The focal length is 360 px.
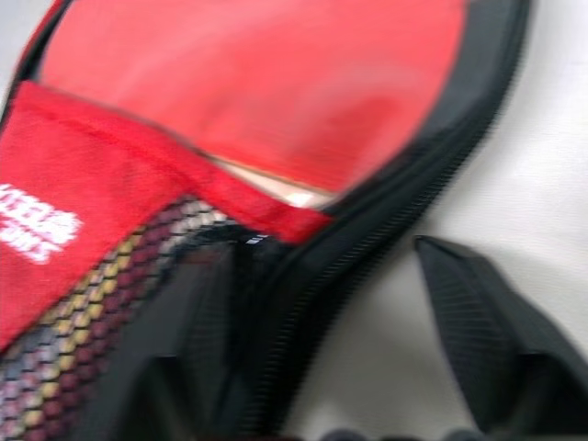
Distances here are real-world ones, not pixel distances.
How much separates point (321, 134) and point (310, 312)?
0.052 meters

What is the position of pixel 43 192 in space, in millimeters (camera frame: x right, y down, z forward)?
(-74, -8, 108)

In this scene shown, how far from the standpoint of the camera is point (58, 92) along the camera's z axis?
12.8 centimetres

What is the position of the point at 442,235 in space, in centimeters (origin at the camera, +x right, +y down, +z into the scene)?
(4.4, 0.4, 10.3)

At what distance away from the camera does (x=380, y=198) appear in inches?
3.74

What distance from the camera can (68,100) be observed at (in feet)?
0.408

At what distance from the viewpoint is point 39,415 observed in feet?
0.285

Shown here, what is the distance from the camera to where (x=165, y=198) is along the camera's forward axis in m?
0.101

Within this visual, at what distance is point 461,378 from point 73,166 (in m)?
0.119

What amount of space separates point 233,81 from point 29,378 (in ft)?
0.336

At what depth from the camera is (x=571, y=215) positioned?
10.1 cm

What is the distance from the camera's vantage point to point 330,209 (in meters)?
0.097

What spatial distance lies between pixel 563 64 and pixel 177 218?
12.6 centimetres

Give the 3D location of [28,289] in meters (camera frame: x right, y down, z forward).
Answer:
(-0.071, 0.019, 0.097)

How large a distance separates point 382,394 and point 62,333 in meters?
0.085

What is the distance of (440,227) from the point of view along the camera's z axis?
10.4 cm

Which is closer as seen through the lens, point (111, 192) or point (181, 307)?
point (181, 307)

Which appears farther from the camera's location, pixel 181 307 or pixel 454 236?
pixel 454 236

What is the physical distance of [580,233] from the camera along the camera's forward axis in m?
0.099
